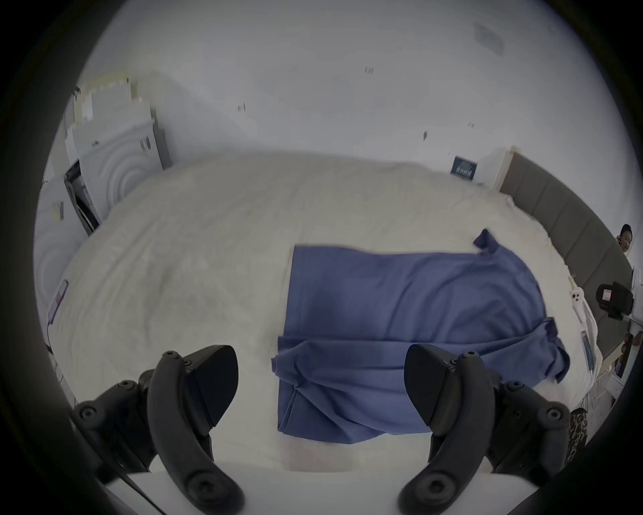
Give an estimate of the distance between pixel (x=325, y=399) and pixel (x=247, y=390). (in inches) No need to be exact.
4 inches.
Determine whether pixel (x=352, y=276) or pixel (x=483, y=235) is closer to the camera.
Pixel (x=352, y=276).
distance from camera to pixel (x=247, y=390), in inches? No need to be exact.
7 inches.
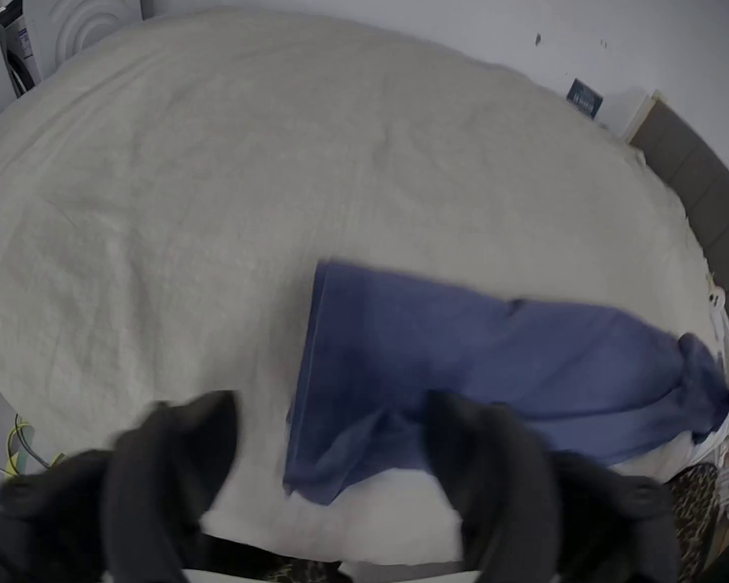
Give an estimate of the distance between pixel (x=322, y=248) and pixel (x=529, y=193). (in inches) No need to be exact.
10 inches.
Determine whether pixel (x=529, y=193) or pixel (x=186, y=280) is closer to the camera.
Pixel (x=186, y=280).
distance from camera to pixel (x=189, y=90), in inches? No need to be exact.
10 inches.
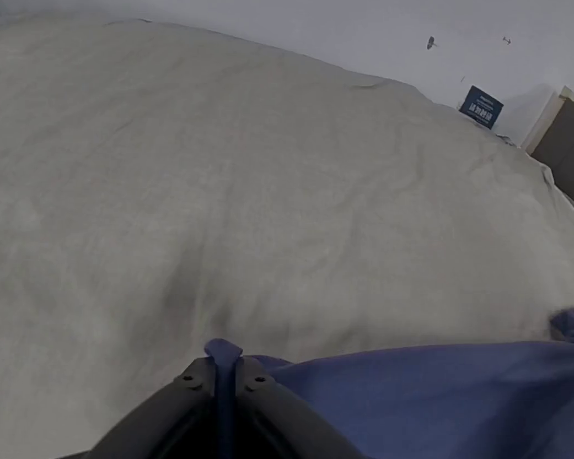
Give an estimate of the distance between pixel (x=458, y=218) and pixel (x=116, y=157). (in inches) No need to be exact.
18 inches.
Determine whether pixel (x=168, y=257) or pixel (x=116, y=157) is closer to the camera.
Pixel (x=168, y=257).
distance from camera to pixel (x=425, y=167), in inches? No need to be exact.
20 inches.
